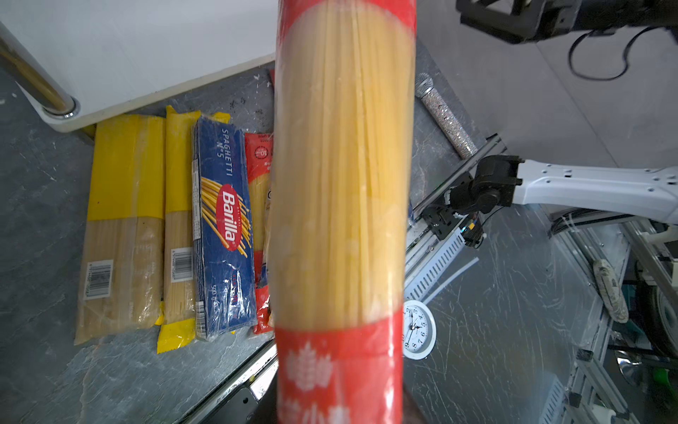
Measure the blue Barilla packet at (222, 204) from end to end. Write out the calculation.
Actual size: about 26.0 cm
Endpoints: (220, 122), (226, 331)
Size in the image = sqrt((226 - 220)^2 + (331 - 122)^2) = 209 px
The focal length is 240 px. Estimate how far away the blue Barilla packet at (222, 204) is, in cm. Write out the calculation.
Distance from the camera = focal length * actual size / size in the image = 240 * 26.0 / 209 = 29.9 cm
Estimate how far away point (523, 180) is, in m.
0.41
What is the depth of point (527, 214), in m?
0.65
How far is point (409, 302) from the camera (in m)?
0.39
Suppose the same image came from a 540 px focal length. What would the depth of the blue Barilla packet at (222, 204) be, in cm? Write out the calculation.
Distance from the camera = focal length * actual size / size in the image = 540 * 26.0 / 209 = 67.2 cm
